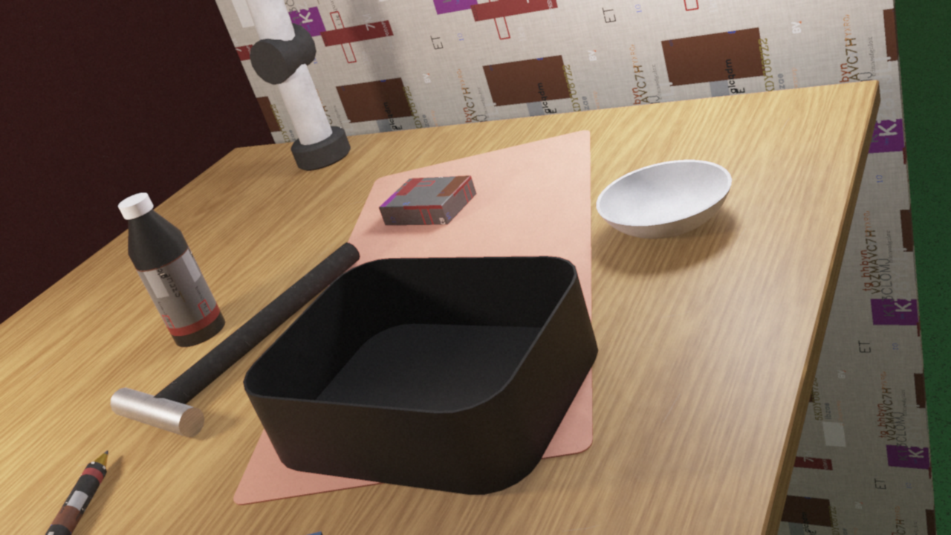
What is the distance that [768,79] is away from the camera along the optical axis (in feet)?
4.050

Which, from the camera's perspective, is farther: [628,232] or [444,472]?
[628,232]

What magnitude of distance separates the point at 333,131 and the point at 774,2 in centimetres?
62.5

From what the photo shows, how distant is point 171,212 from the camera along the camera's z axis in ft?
4.525

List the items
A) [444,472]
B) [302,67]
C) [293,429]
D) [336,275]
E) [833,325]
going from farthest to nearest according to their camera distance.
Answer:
1. [833,325]
2. [302,67]
3. [336,275]
4. [293,429]
5. [444,472]

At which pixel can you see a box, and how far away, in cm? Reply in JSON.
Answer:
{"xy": [428, 200], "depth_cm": 107.6}

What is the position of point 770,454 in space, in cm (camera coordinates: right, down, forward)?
(19.4, 12.3, 62.2)

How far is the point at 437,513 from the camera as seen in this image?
0.666 metres

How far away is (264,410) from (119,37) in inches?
108.43

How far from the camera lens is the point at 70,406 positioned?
3.140 ft

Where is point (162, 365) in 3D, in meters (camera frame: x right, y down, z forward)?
(-0.323, 0.102, 0.976)

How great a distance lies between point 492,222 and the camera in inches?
40.90

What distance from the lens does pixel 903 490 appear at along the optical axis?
4.948 ft

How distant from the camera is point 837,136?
0.983m

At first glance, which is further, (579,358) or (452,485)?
(579,358)

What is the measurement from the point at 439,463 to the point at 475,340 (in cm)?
18.8

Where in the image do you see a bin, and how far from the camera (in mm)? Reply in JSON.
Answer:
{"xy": [429, 363], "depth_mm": 826}

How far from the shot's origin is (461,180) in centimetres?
110.0

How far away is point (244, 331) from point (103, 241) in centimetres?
245.4
